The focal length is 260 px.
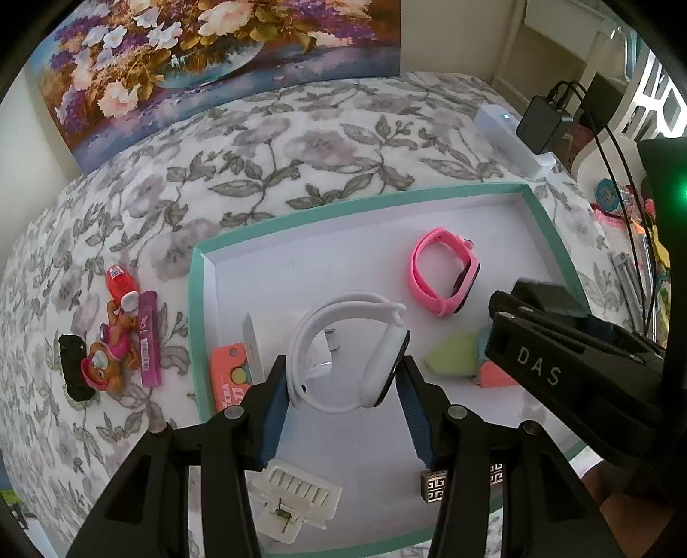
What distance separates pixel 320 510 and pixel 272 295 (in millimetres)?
145

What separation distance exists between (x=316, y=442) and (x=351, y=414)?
0.029 meters

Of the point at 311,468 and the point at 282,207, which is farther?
the point at 282,207

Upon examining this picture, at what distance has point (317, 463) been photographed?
146 millimetres

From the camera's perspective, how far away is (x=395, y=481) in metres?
0.140

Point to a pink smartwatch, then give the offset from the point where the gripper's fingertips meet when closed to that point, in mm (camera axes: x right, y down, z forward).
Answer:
(444, 274), offset (77, -50, 57)

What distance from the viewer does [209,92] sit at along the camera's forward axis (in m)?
0.268

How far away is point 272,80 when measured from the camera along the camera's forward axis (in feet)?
0.922

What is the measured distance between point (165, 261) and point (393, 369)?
0.216m

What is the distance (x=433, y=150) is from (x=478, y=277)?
5.87 inches

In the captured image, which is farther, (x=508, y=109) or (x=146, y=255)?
(x=508, y=109)

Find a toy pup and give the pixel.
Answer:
(107, 352)

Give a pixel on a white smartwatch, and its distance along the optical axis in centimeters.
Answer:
[348,309], 11.6 centimeters

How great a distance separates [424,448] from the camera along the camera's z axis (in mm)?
69

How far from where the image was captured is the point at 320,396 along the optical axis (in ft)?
0.529

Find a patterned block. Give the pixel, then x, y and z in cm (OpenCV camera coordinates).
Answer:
[433, 485], at (5.7, 11.8, 12.5)

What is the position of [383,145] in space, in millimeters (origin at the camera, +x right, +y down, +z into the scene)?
(42, -155, 240)

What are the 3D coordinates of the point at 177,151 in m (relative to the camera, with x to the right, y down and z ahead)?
(-0.213, -0.186, 0.256)

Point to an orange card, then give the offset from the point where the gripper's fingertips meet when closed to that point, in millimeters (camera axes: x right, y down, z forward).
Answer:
(227, 373), offset (-70, 14, 16)

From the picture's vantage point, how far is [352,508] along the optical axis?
13.4cm

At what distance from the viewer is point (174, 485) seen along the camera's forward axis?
4.7 cm

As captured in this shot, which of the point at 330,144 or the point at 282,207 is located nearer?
the point at 282,207

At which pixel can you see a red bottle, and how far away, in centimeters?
(120, 283), 17.7 centimeters
